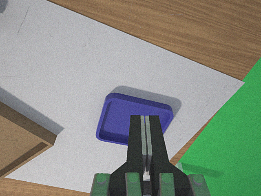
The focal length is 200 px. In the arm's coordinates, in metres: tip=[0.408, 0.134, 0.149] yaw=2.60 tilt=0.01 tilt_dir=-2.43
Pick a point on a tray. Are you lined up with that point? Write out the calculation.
Tray: at (121, 113)
Going straight down, the gripper lands at: (138, 47)
Error right in the image ~ -0.022 m
Error up in the image ~ -0.105 m
Image right, in the arm's axes = (cos(yaw), sin(yaw)) = (cos(2.60), sin(2.60)) = (-0.857, 0.516)
Image up, in the arm's axes = (-sin(yaw), cos(yaw)) = (-0.516, -0.857)
Move = error right * image right + error up * image up = -0.022 * (-0.857, 0.516) + (-0.105) * (-0.516, -0.857) = (0.073, 0.079) m
Goal = tip + move = (0.408, 0.134) + (0.073, 0.079) = (0.481, 0.213) m
Length of the move = sqrt(0.073**2 + 0.079**2) = 0.108 m
Lined up (within 0.02 m)? 0.108 >= 0.02, so no
